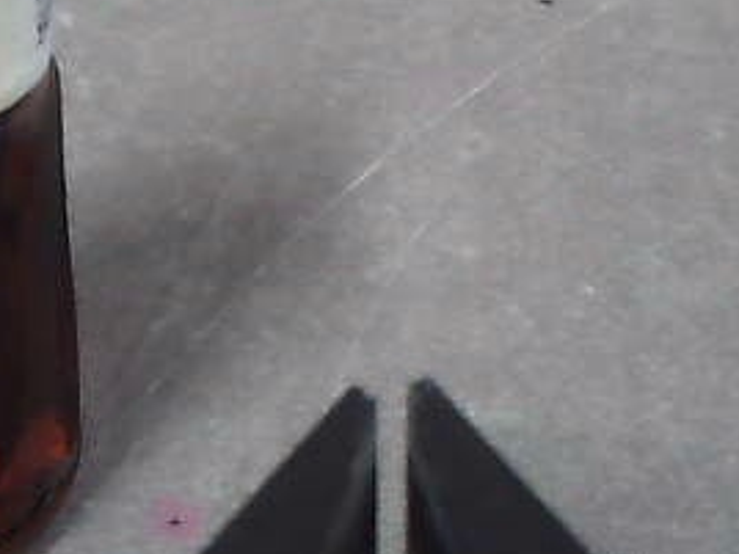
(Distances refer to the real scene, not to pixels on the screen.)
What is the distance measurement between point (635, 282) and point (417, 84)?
104mm

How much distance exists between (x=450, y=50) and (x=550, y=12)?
5.1 cm

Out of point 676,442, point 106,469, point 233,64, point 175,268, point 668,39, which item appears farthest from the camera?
point 668,39

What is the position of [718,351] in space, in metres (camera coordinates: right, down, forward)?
(0.086, 0.018, 0.312)

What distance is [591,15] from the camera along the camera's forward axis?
17.26 inches

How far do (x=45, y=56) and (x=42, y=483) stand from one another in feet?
0.28

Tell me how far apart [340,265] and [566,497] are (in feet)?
0.28

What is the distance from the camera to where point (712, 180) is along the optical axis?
0.37 metres

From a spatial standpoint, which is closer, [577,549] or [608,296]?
[577,549]

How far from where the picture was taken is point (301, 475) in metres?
0.10

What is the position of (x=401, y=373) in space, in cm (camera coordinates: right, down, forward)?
(0.7, 2.2, 29.5)

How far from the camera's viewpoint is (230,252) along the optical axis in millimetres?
321

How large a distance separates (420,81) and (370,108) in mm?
24

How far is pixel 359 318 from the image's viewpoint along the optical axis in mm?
307

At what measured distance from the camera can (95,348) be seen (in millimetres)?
291

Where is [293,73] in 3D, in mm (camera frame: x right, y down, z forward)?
(-24, -64, 388)

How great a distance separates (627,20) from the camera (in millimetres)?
438

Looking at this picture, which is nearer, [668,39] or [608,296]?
[608,296]

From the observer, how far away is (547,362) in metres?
0.30

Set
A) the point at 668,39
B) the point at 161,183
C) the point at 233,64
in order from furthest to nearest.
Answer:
the point at 668,39 > the point at 233,64 > the point at 161,183

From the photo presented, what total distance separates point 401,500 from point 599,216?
0.389 feet

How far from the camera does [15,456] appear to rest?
9.02 inches

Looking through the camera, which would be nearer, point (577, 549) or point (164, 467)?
point (577, 549)
